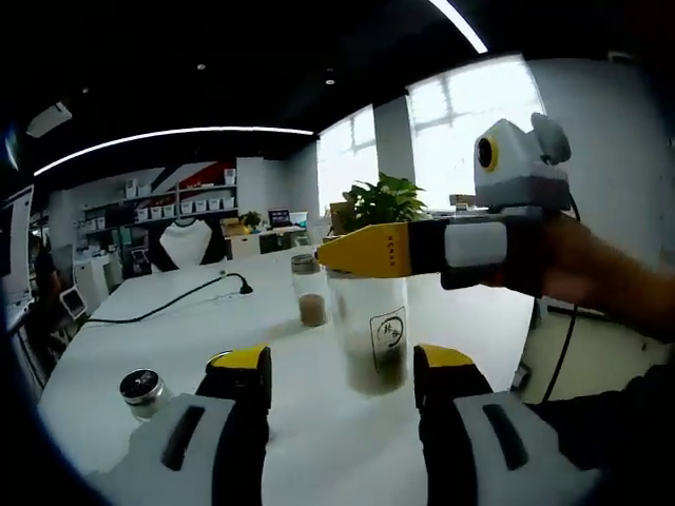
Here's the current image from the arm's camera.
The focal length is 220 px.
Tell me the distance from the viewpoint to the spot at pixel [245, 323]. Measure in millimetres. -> 385
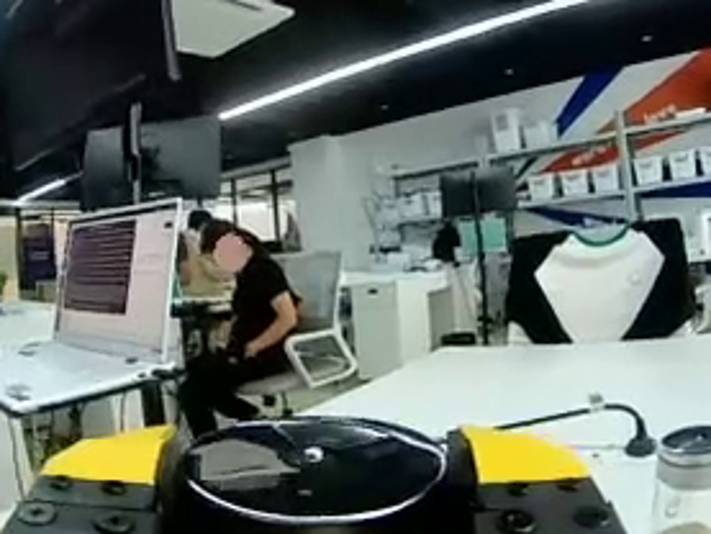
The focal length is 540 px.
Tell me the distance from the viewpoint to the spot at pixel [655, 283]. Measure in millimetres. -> 1113
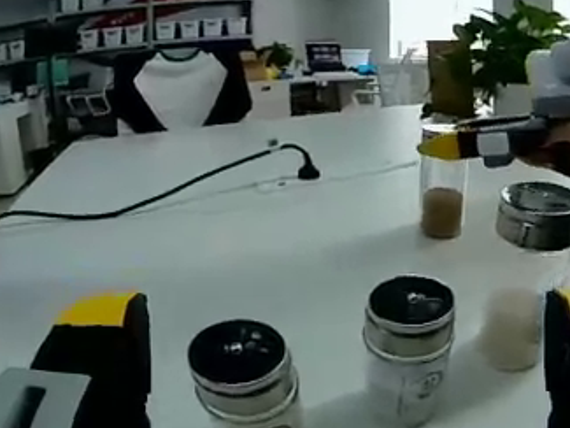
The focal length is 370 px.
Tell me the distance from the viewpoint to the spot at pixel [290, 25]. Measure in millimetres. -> 4678
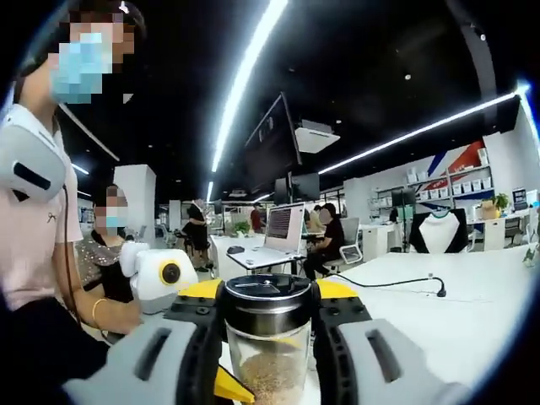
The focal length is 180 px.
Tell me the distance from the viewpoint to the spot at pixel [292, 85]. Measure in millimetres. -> 2210
